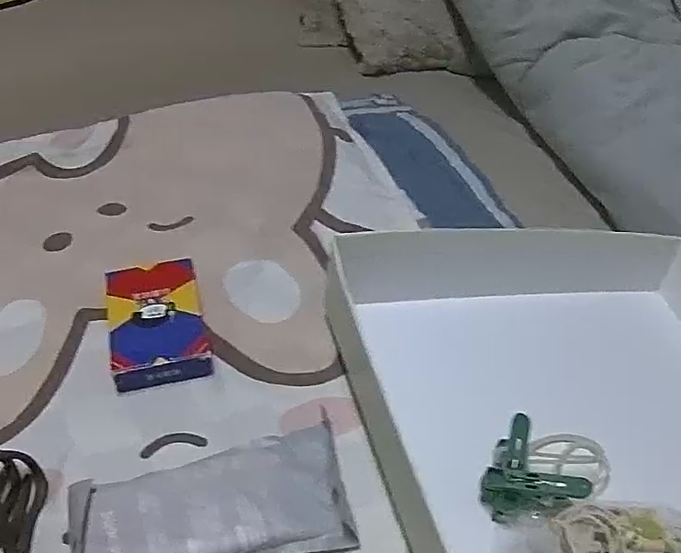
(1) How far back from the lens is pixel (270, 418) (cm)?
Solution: 37.0 cm
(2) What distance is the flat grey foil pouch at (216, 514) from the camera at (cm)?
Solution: 30.2 cm
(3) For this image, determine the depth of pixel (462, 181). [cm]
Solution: 55.3 cm
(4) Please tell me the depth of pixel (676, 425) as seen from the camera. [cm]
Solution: 37.5 cm
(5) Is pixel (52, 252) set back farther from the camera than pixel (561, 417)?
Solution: yes
